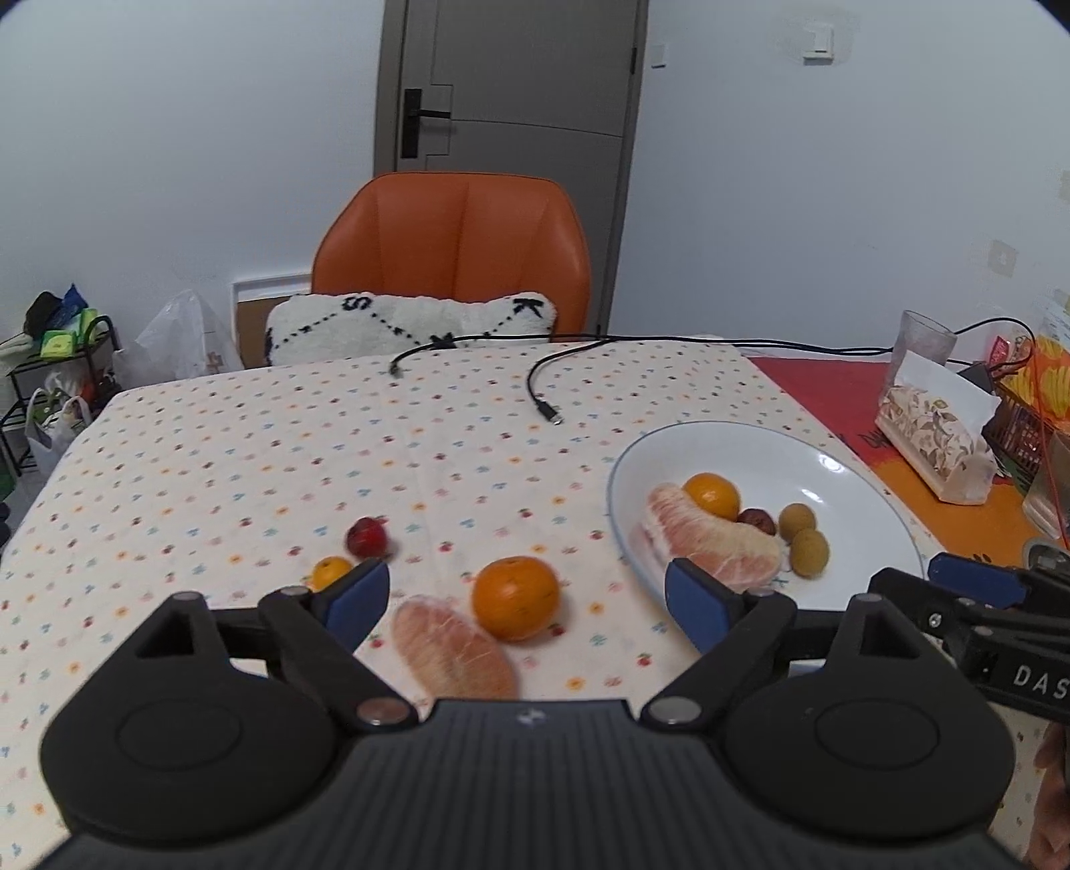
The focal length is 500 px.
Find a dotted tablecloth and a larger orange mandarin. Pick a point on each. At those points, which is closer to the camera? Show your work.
Dotted tablecloth: pixel (235, 468), depth ≈ 31.2 cm
Larger orange mandarin: pixel (514, 595), depth ≈ 21.1 cm
Depths: 21.1 < 31.2
Answer: larger orange mandarin
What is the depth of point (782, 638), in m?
0.085
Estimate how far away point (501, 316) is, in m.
0.745
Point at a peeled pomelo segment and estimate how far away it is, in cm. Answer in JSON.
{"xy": [709, 541], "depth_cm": 24.6}
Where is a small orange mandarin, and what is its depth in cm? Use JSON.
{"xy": [712, 494], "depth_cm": 27.2}
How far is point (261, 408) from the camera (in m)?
0.380
